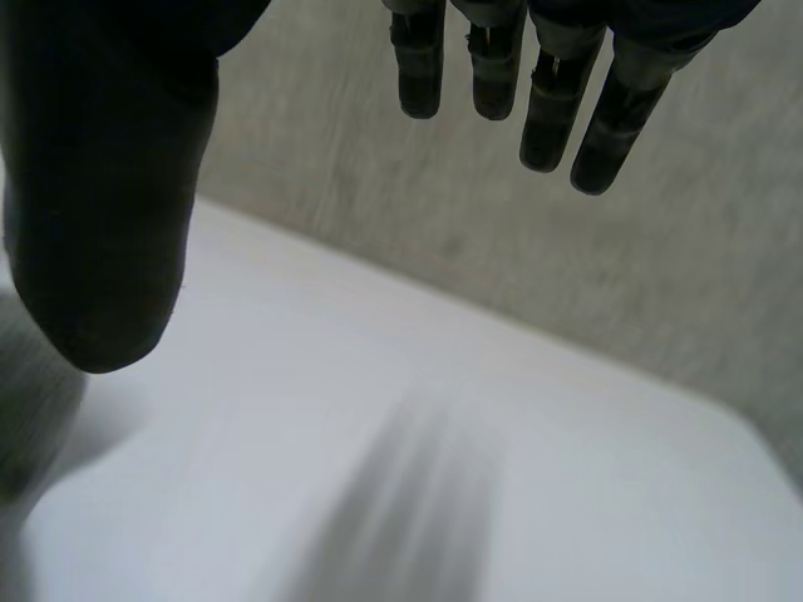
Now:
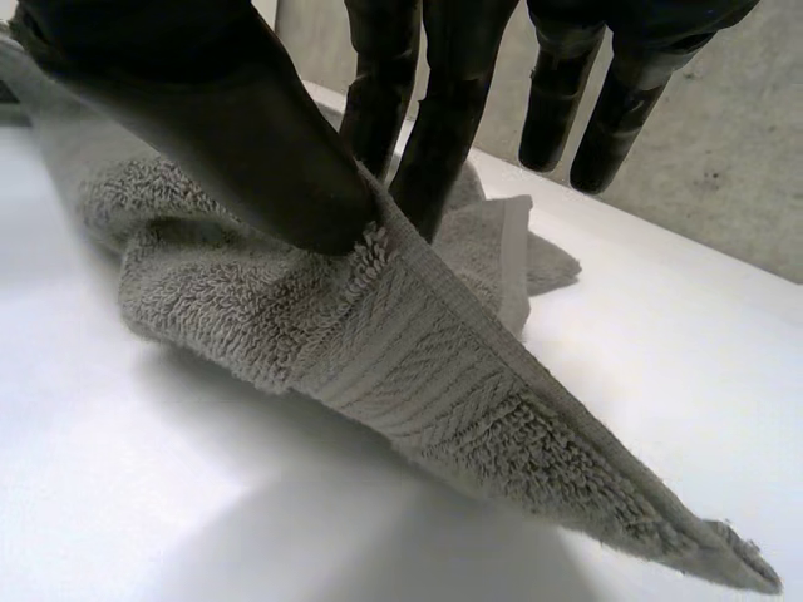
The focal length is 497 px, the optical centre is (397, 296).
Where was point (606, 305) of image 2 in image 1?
[368, 380]
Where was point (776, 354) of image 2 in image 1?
[501, 397]
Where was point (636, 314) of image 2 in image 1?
[394, 384]
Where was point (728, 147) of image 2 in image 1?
[460, 220]
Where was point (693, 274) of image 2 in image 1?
[443, 332]
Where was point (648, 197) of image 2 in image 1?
[408, 261]
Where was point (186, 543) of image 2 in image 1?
out of view
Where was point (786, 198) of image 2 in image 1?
[505, 260]
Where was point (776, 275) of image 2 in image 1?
[506, 320]
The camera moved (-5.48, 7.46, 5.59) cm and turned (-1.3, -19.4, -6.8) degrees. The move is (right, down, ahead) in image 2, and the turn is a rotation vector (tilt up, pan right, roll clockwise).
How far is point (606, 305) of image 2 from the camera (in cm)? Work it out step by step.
In image 1: (368, 380)
Lens distortion: small
Corrected for the turn = (368, 380) rotated by (1.3, 19.4, 6.8) degrees = (530, 377)
Shift in x = 530 - 606 = -76 px
Pixels from centre = 530 - 397 = 133 px
Depth = (focal length · move right - pixels from centre · move ahead) / shift = (497 · (-5.48) - 133 · 5.59) / (-76) = (-2723.56 - 743.47) / (-76) = -3467.03 / (-76) = 45.6 cm
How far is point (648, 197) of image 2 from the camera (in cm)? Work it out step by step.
In image 1: (408, 261)
Lens distortion: small
Corrected for the turn = (408, 261) rotated by (1.3, 19.4, 6.8) degrees = (590, 259)
Shift in y = 259 - 197 = 62 px
Pixels from centre = 259 - 296 = -37 px
Depth = (focal length · move down - pixels from centre · move ahead) / shift = (497 · 7.46 - (-37) · 5.59) / 62 = (3707.62 - (-206.83)) / 62 = 3914.45 / 62 = 63.1 cm
